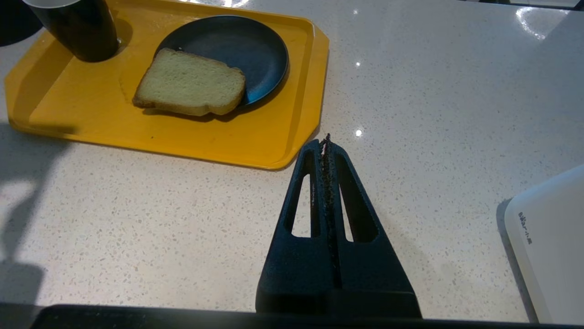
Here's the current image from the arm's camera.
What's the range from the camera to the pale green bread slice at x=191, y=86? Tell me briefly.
Maybe 15.6 inches.
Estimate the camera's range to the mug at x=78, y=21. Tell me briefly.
About 15.7 inches from the camera.
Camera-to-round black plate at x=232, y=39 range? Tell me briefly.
Approximately 18.9 inches.
